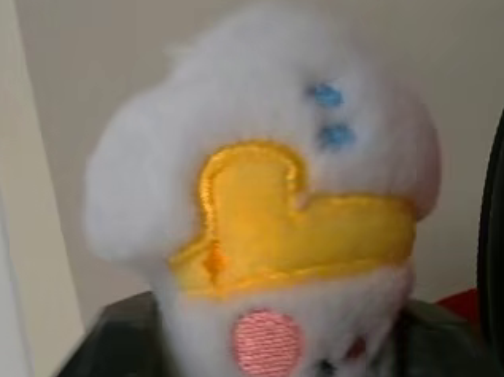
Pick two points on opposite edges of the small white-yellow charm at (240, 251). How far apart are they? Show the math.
Real size ≈ 4.3 cm
Edge pixels: (85, 215), (408, 291)
Apparent size = sqrt((408 - 85)^2 + (291 - 215)^2) = 332 px
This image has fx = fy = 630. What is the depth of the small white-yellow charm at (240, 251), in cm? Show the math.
Distance from the camera = focal length * real size / apparent size = 630 * 4.3 / 332 = 8.2 cm
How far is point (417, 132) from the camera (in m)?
0.081
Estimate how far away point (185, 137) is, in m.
0.076
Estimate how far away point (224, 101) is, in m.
0.076
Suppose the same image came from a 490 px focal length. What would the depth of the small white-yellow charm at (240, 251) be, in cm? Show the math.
Distance from the camera = focal length * real size / apparent size = 490 * 4.3 / 332 = 6.3 cm
